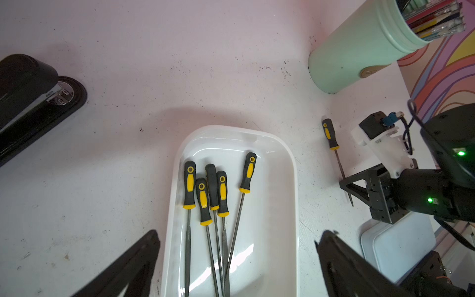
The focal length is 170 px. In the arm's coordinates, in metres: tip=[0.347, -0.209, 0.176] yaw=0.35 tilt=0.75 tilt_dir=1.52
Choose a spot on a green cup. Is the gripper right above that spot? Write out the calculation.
Green cup: pixel (347, 59)
Going straight down, the gripper lands at: (202, 207)
Gap right in the picture ≈ 0.236 m
Gap up in the picture ≈ 0.233 m
Picture right, in the arm's axes = (cos(yaw), sin(yaw)) = (cos(0.35), sin(0.35)) = (0.939, 0.343)
Picture up, in the arm's axes = (-sin(yaw), cos(yaw)) = (-0.343, 0.939)
Move = gap right * picture right + gap up * picture up = 0.236 * (0.939, 0.343) + 0.233 * (-0.343, 0.939) = (0.142, 0.300) m
Goal = tip + move = (0.347, -0.209) + (0.142, 0.300) = (0.489, 0.091) m
Distance to move = sqrt(0.142^2 + 0.300^2) = 0.332 m
Lined up (within 0.02 m)? 0.332 >= 0.02, so no
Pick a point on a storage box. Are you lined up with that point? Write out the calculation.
Storage box: pixel (269, 218)
Going straight down, the gripper lands at: (202, 207)
Gap right in the picture ≈ 0.112 m
Gap up in the picture ≈ -0.023 m
Picture right, in the arm's axes = (cos(yaw), sin(yaw)) = (cos(0.35), sin(0.35)) = (0.939, 0.343)
Picture up, in the arm's axes = (-sin(yaw), cos(yaw)) = (-0.343, 0.939)
Move = gap right * picture right + gap up * picture up = 0.112 * (0.939, 0.343) + (-0.023) * (-0.343, 0.939) = (0.113, 0.017) m
Goal = tip + move = (0.347, -0.209) + (0.113, 0.017) = (0.460, -0.192) m
Distance to move = sqrt(0.113^2 + 0.017^2) = 0.114 m
Lined up (within 0.02 m)? 0.114 >= 0.02, so no
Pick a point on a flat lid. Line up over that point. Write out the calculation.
Flat lid: pixel (396, 241)
Going straight down, the gripper lands at: (202, 207)
Gap right in the picture ≈ 0.388 m
Gap up in the picture ≈ -0.078 m
Picture right, in the arm's axes = (cos(yaw), sin(yaw)) = (cos(0.35), sin(0.35)) = (0.939, 0.343)
Picture up, in the arm's axes = (-sin(yaw), cos(yaw)) = (-0.343, 0.939)
Move = gap right * picture right + gap up * picture up = 0.388 * (0.939, 0.343) + (-0.078) * (-0.343, 0.939) = (0.391, 0.060) m
Goal = tip + move = (0.347, -0.209) + (0.391, 0.060) = (0.738, -0.149) m
Distance to move = sqrt(0.391^2 + 0.060^2) = 0.396 m
Already lined up (within 0.02 m)? 0.396 >= 0.02, so no
